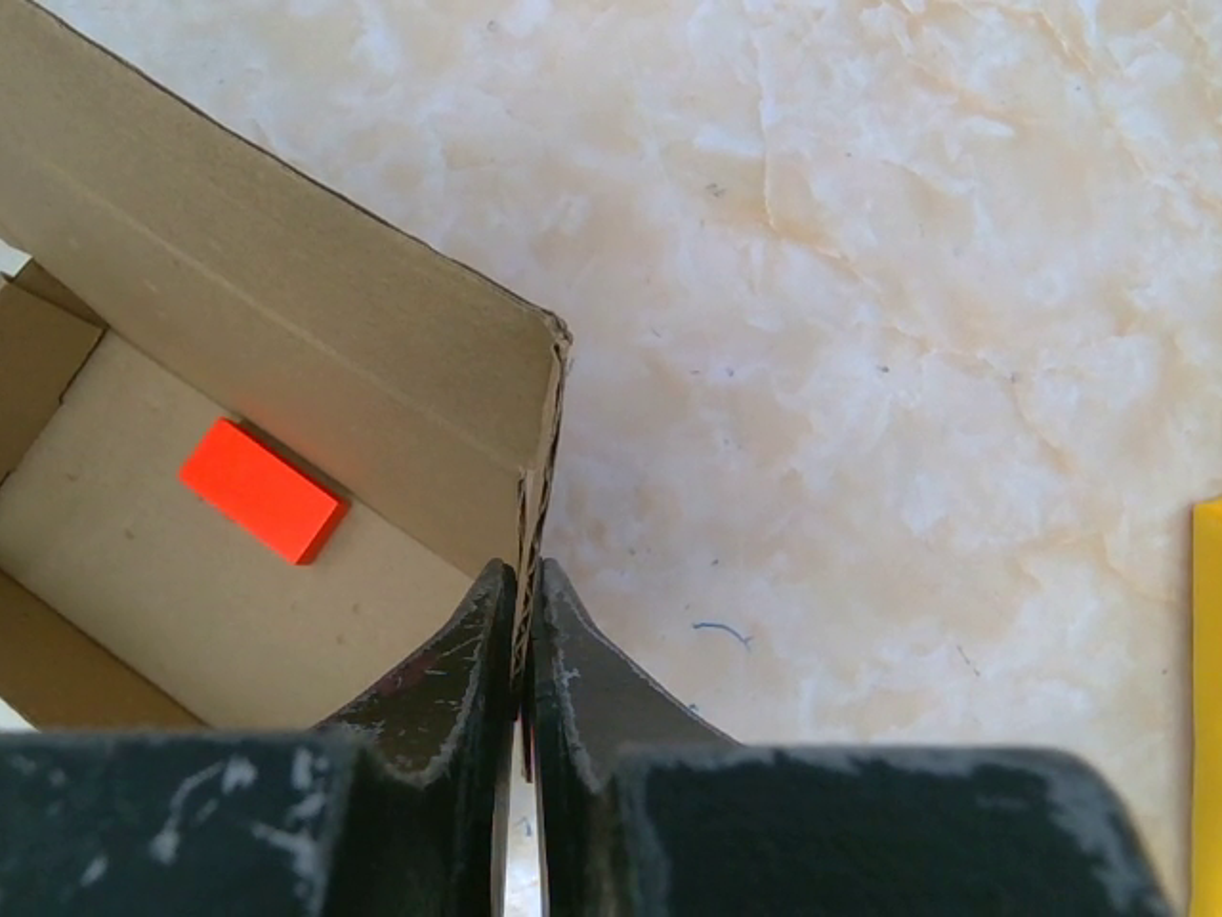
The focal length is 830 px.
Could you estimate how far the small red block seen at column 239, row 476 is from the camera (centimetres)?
About 26.2 cm.
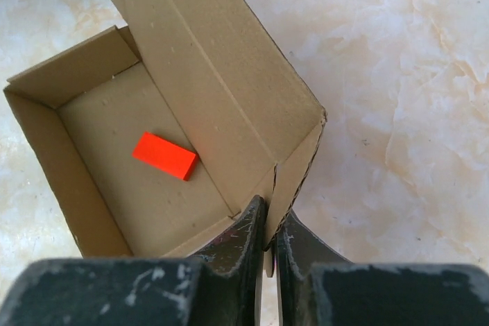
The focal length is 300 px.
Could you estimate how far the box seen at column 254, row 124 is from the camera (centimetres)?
About 14.0 cm.
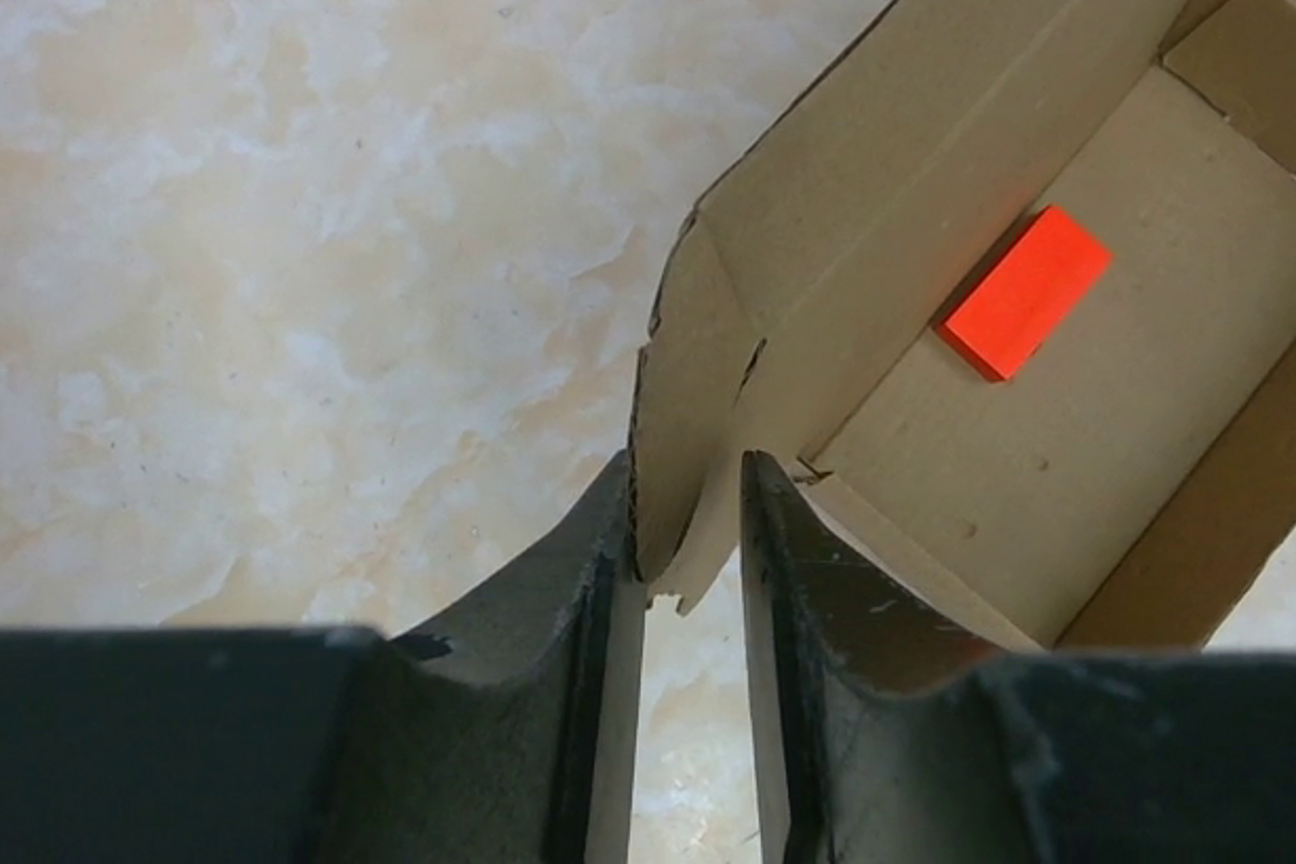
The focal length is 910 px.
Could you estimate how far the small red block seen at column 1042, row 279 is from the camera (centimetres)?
About 26.6 cm.
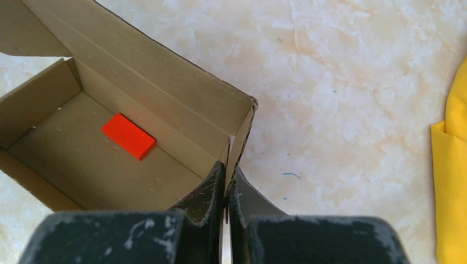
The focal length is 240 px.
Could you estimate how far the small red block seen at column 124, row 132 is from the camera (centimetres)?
About 24.3 cm.
